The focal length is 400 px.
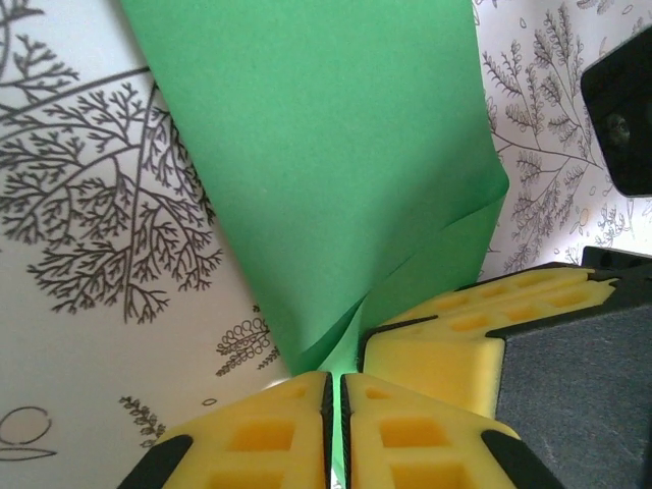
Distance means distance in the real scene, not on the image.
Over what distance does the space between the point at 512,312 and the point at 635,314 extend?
25 mm

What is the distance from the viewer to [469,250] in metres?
0.14

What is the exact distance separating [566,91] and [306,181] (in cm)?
13.1

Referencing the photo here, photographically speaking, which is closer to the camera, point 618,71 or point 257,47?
point 257,47

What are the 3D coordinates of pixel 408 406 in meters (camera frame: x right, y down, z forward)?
(0.014, 0.030, 0.072)

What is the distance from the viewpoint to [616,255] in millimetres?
128

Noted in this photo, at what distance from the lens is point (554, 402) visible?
83 millimetres

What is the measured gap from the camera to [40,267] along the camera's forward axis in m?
0.07

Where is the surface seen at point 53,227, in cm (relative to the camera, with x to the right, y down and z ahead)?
(-4.7, -0.3, 6.6)

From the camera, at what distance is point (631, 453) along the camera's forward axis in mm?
82

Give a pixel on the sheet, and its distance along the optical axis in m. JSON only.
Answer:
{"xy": [326, 152], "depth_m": 0.095}

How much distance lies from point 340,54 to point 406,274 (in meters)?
0.07

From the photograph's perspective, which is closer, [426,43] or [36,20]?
[36,20]

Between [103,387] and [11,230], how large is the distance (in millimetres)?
33

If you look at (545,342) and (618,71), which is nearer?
(545,342)

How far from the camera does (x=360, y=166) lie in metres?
0.10

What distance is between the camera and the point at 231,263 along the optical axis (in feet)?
0.28

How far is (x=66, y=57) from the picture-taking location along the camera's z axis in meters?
0.06
